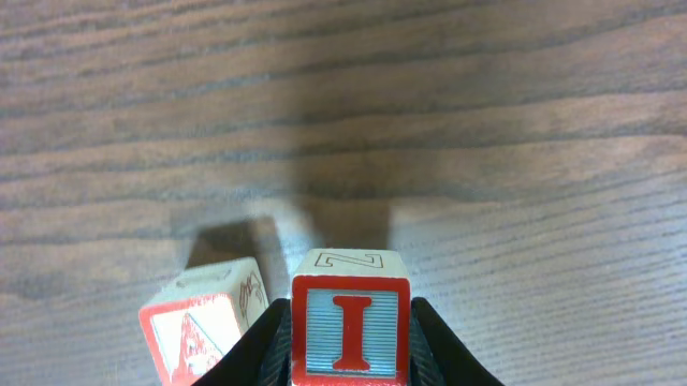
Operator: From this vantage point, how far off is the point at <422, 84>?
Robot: 121 millimetres
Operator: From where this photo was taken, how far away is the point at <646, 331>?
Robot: 138 millimetres
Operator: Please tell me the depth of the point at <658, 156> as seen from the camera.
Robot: 126 millimetres
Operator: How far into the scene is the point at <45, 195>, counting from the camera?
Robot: 129 millimetres
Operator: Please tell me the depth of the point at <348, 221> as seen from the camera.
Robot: 130 millimetres
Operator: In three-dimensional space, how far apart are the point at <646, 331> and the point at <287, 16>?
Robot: 183 millimetres
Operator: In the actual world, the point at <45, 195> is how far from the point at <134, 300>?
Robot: 51 millimetres
